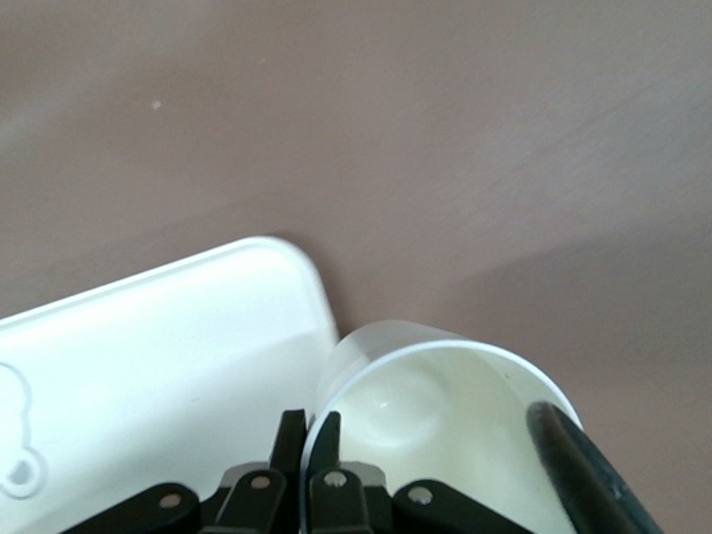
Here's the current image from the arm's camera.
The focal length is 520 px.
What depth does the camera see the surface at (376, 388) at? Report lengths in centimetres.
20.3
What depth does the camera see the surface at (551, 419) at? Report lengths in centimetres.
13.2
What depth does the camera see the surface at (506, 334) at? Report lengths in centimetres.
27.7
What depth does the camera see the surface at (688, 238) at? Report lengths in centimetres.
26.9
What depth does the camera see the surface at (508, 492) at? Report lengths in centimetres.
16.6
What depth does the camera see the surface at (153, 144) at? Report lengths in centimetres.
28.4
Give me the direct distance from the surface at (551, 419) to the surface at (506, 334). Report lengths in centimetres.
14.9
